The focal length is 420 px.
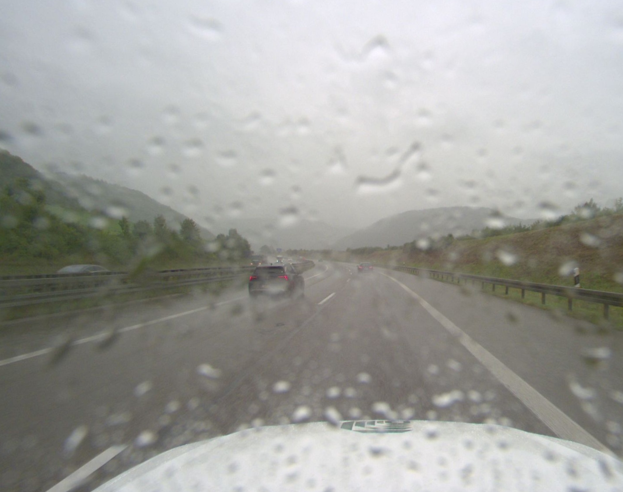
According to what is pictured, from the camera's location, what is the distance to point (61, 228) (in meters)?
54.2

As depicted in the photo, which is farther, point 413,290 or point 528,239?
point 528,239

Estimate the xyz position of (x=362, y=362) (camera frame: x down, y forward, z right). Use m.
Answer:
(1.72, 6.24, 0.79)

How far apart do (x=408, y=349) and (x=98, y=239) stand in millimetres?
59763

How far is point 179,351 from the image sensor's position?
778cm

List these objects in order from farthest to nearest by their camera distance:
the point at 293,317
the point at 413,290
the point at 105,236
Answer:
the point at 105,236 > the point at 413,290 > the point at 293,317

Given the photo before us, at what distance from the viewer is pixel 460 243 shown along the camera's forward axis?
211ft

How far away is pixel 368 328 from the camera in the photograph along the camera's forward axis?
9886 mm

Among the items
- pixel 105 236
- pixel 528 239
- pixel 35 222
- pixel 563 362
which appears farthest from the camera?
pixel 105 236

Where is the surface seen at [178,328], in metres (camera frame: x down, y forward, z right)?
(1.88, 10.14, -2.92)

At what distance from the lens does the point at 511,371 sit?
17.9ft

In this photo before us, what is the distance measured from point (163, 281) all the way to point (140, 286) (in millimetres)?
3300

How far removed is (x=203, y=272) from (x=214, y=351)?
64.8 ft

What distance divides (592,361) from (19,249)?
169ft

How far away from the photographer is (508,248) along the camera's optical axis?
1514 inches

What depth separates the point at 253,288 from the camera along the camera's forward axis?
16.6 meters

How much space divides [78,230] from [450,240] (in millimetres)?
54308

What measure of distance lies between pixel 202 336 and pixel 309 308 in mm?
5806

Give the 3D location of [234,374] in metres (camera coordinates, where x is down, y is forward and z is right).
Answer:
(1.78, 6.11, -1.03)

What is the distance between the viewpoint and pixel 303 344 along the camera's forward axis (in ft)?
26.5

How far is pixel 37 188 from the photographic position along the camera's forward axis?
58144mm

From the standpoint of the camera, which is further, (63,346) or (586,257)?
(586,257)

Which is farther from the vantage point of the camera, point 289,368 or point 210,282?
point 210,282
